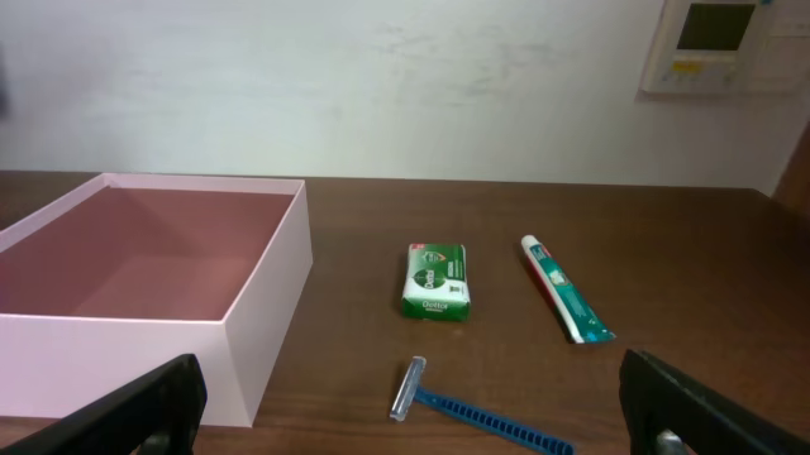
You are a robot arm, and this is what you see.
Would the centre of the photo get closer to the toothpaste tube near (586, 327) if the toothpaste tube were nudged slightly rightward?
No.
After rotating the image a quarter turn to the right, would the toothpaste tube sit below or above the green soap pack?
Below.
